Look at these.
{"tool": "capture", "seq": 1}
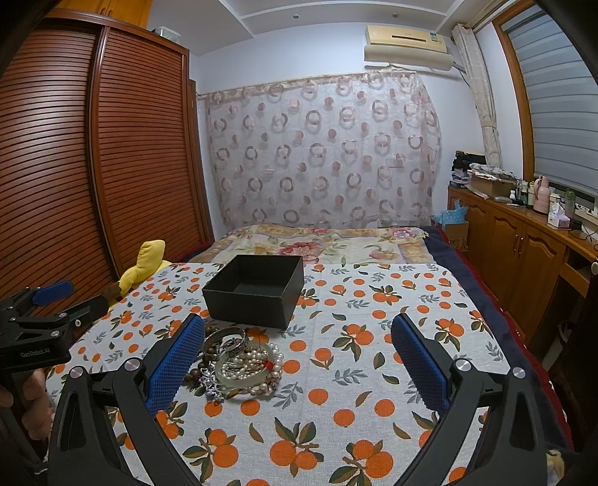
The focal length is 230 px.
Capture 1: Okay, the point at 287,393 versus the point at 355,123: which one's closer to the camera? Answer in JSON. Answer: {"value": "point at 287,393"}
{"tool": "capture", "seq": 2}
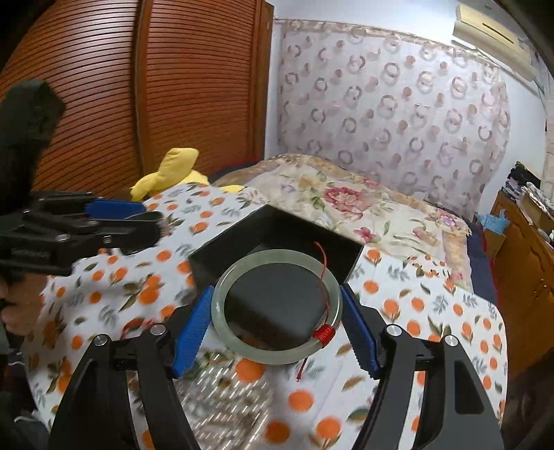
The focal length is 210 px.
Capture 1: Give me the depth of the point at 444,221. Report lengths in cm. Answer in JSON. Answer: {"value_cm": 160}
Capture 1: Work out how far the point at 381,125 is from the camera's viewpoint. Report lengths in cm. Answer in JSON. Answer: {"value_cm": 179}
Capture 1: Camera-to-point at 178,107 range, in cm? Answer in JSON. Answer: {"value_cm": 106}
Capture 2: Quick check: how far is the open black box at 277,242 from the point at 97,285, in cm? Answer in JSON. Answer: {"value_cm": 25}
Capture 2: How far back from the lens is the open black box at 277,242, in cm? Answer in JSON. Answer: {"value_cm": 27}
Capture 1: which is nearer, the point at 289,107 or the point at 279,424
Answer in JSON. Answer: {"value": "point at 279,424"}
